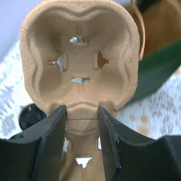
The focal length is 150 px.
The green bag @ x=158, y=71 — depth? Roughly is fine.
Roughly 12 in from the viewpoint.
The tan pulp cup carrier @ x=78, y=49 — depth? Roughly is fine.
Roughly 7 in from the viewpoint.
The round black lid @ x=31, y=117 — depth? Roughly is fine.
Roughly 15 in from the viewpoint.
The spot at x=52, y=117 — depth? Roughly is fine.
Roughly 4 in from the viewpoint.
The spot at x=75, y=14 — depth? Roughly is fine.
Roughly 5 in from the viewpoint.
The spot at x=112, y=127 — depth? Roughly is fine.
Roughly 4 in from the viewpoint.
